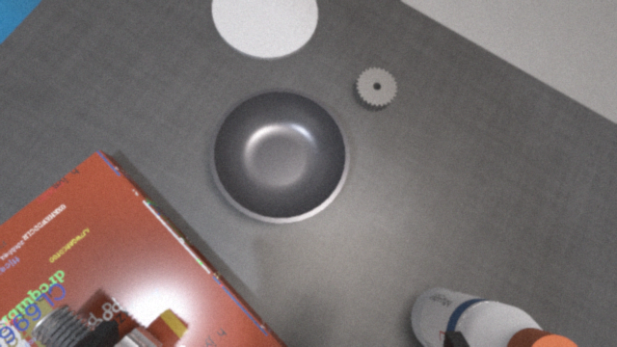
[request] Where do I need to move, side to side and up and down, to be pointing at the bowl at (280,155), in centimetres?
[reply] Move the gripper 1.5 cm to the left and 3.5 cm up.
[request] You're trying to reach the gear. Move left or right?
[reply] For the gear, it's right.
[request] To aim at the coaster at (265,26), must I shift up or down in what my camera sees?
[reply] The answer is up.
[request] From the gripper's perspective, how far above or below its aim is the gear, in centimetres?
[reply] 8.6 cm up in the wrist view.
